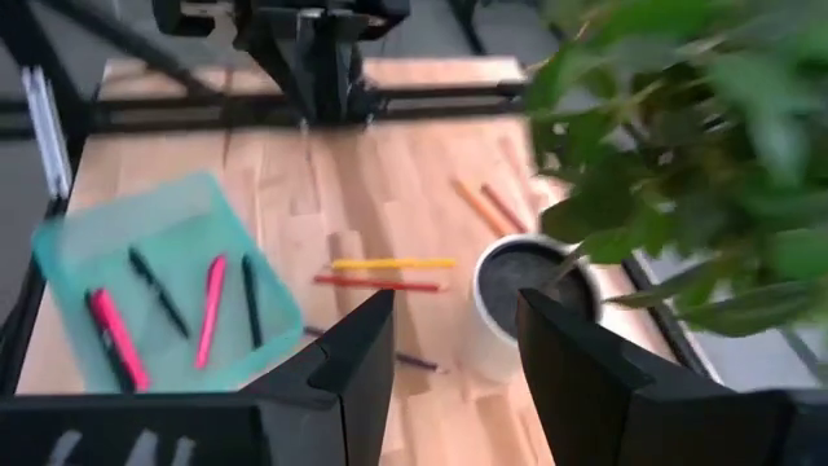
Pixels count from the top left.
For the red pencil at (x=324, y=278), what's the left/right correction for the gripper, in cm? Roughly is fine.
13 cm to the left
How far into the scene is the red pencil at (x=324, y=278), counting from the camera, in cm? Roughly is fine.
53 cm
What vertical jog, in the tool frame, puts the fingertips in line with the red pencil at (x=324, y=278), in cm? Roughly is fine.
18 cm down
